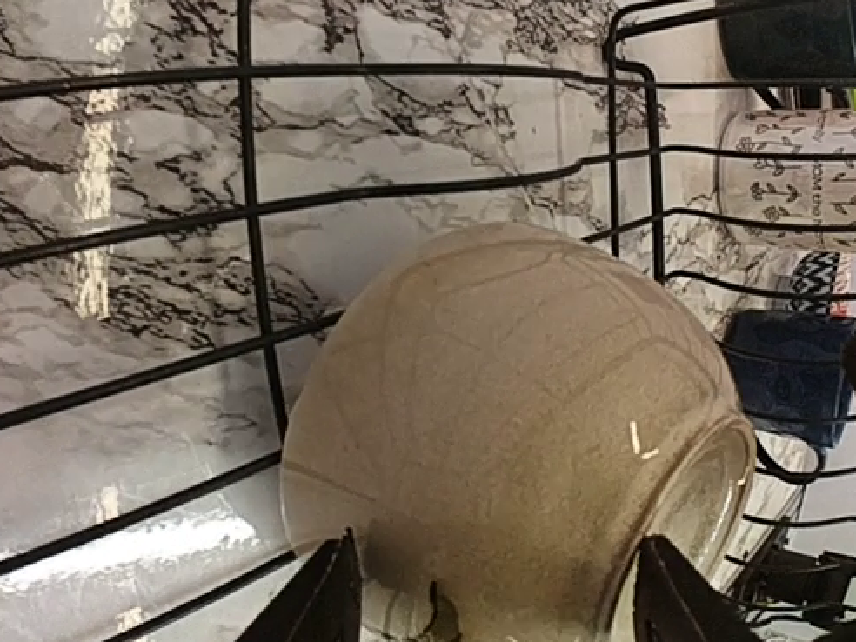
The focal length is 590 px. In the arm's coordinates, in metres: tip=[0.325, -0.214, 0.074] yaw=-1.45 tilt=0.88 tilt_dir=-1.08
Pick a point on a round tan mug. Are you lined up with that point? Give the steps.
Round tan mug: at (514, 442)
Where the gripper would land if lowered straight down: (495, 567)
Error right in the picture ≈ 0.003 m
Error up in the picture ≈ 0.025 m
Picture right, in the arm's axes = (cos(yaw), sin(yaw)) = (cos(-1.45), sin(-1.45)) = (0.121, -0.993)
Picture up, in the arm's axes = (-sin(yaw), cos(yaw)) = (0.993, 0.121)
Move = error right × picture right + error up × picture up = 0.003 × (0.121, -0.993) + 0.025 × (0.993, 0.121) = (0.025, 0.000) m
New position = tip + move = (0.325, -0.214) + (0.025, 0.000) = (0.350, -0.214) m
Length of the move = √(0.025² + 0.000²) = 0.025 m
Lined up (within 0.02 m)? 0.025 ≥ 0.02, so no
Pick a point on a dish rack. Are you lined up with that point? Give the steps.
Dish rack: at (247, 180)
Where the gripper would land if lowered straight down: (495, 567)
Error right in the picture ≈ -0.005 m
Error up in the picture ≈ 0.068 m
Picture right, in the arm's axes = (cos(yaw), sin(yaw)) = (cos(-1.45), sin(-1.45)) = (0.121, -0.993)
Picture up, in the arm's axes = (-sin(yaw), cos(yaw)) = (0.993, 0.121)
Move = error right × picture right + error up × picture up = -0.005 × (0.121, -0.993) + 0.068 × (0.993, 0.121) = (0.067, 0.013) m
New position = tip + move = (0.325, -0.214) + (0.067, 0.013) = (0.392, -0.201) m
Length of the move = √(0.067² + 0.013²) = 0.068 m
Lined up (within 0.02 m)? 0.068 ≥ 0.02, so no
